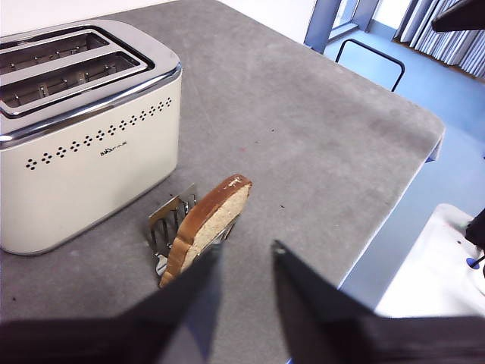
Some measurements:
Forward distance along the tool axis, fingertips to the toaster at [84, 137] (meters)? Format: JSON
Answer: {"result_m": 0.205}
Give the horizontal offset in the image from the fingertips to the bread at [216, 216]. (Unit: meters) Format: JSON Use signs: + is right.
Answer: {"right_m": -0.030}
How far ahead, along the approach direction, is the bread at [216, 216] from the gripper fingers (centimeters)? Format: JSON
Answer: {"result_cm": 17.9}
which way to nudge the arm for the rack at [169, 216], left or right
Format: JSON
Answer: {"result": "left"}
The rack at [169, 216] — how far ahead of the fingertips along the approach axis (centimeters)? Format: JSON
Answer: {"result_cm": 30.5}
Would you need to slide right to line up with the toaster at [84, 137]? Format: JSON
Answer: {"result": false}
